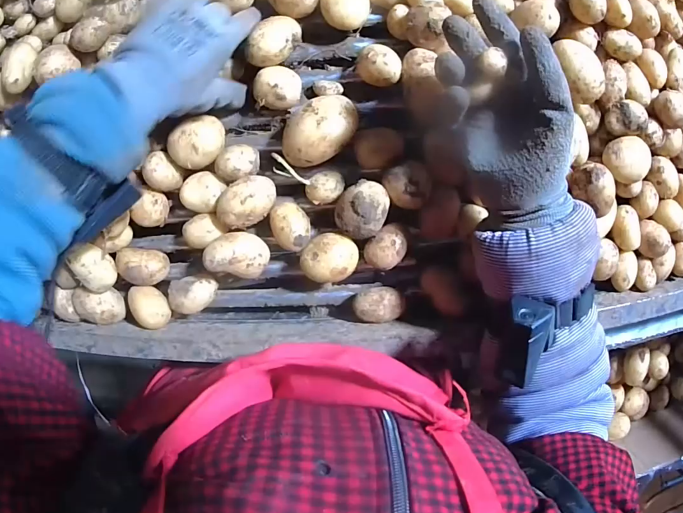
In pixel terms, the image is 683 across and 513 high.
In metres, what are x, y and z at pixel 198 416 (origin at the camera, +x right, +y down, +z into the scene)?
(-0.068, 0.080, 0.173)

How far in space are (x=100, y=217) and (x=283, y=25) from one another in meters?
0.23

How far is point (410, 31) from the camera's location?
0.31 metres

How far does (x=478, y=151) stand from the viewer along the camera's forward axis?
0.27 meters

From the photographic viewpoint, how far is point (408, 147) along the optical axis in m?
0.34

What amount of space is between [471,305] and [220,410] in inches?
10.04

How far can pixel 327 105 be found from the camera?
31.8 cm

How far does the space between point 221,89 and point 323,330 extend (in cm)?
23.9

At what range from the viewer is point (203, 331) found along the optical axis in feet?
1.19

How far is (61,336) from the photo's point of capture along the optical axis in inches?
14.10

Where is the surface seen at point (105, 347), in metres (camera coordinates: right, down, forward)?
(-0.248, 0.103, 0.357)

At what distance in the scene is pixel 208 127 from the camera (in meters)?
0.34

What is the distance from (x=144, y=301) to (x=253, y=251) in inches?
5.00

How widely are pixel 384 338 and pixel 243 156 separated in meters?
0.21

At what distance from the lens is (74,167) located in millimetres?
207

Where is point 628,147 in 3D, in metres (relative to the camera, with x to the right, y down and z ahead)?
(0.288, -0.097, 0.299)

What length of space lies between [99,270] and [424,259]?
0.33 metres

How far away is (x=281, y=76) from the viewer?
12.82 inches
